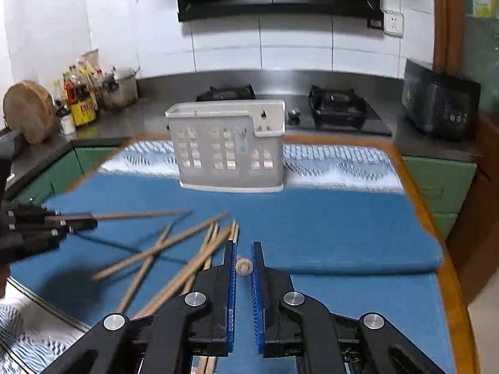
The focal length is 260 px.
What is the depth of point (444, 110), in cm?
60.6
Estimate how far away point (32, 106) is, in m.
0.810
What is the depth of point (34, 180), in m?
0.729
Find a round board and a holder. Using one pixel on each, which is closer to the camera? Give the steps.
Round board: pixel (28, 117), depth: about 84.4 cm
Holder: pixel (227, 151), depth: about 42.0 cm
Depths: 42.0 < 84.4
Closer to the camera: holder
